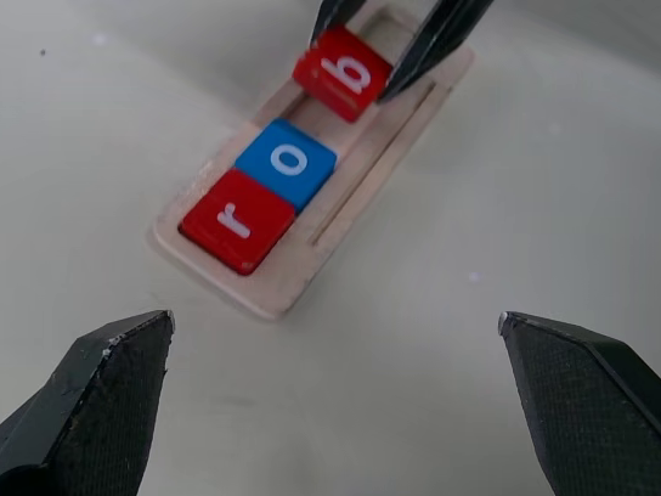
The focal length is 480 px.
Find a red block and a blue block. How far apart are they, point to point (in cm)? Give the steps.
Red block: pixel (340, 72), depth ≈ 18.1 cm
Blue block: pixel (284, 158), depth ≈ 18.8 cm
Gap in the image plane ≈ 3.8 cm
Depth gap = 18.8 − 18.1 = 0.7 cm
Total distance = √(gap in the image plane² + depth gap²) = √(3.8² + 0.7²) = 3.9 cm
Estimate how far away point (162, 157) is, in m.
0.191
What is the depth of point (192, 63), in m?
0.209
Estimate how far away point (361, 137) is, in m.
0.203
